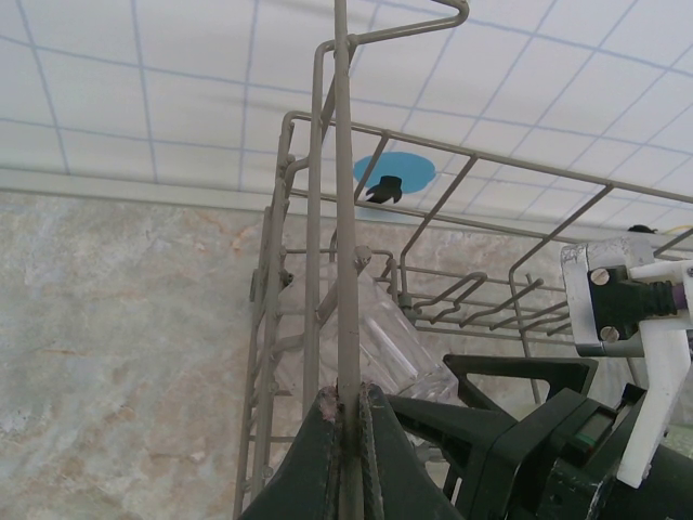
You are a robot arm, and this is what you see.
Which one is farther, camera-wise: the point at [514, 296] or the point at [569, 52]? The point at [514, 296]
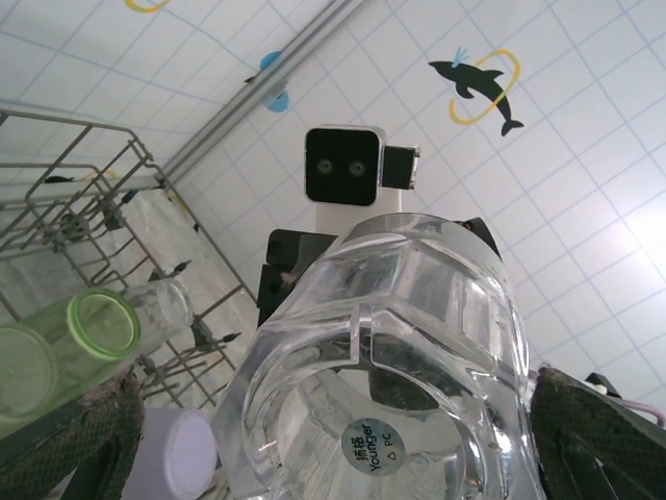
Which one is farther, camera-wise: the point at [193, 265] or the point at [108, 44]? The point at [193, 265]
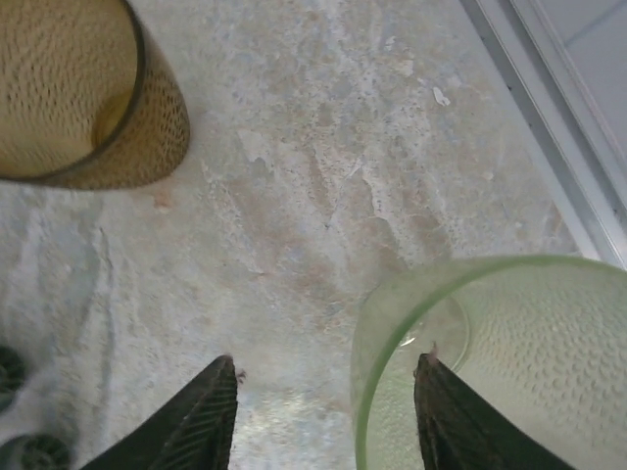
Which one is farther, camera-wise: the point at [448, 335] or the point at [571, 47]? The point at [571, 47]
